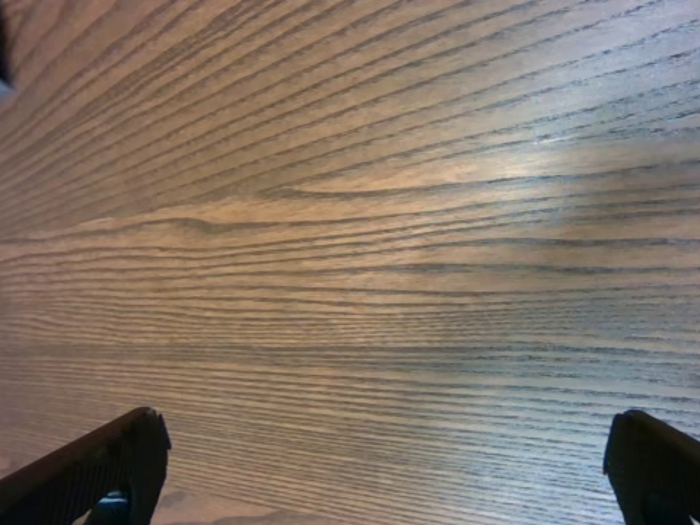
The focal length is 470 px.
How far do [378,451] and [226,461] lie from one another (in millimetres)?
97

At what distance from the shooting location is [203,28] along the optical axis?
217 mm

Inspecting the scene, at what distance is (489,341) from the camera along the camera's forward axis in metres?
0.180

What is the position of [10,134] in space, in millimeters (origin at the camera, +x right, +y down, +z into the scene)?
(-204, -77, 300)

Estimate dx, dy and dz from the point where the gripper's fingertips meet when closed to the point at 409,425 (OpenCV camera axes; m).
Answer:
(0.019, 0.036, 0.110)

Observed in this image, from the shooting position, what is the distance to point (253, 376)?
0.796ft

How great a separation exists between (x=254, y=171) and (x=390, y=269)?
78mm

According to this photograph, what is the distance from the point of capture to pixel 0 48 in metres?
0.289

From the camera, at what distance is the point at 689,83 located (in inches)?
5.31

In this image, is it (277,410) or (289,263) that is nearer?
(289,263)

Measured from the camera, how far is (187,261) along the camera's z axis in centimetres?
24.9

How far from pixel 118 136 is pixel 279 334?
0.445ft

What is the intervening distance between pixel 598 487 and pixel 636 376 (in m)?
0.047

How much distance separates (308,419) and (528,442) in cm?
10.3

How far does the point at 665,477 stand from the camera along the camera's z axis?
7.2cm

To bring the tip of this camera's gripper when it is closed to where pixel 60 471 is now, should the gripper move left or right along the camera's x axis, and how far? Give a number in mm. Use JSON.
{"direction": "left", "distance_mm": 48}

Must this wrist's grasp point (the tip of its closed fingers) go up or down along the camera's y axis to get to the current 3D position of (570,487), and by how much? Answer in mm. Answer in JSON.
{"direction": "down", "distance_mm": 52}

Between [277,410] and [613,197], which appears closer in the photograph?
[613,197]

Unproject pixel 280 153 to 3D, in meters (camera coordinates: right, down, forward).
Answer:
(-0.030, -0.047, 0.210)

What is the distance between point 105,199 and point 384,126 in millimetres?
171

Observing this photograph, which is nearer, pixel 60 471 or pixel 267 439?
pixel 60 471

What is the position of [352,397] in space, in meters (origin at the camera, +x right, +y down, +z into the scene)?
(0.001, 0.061, 0.216)

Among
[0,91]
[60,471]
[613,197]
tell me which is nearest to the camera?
[60,471]

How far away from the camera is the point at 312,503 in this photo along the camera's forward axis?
0.240 meters

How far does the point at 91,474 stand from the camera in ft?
0.246

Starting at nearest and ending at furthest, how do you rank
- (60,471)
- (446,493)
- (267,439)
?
1. (60,471)
2. (446,493)
3. (267,439)

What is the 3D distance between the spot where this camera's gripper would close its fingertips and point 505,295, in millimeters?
97
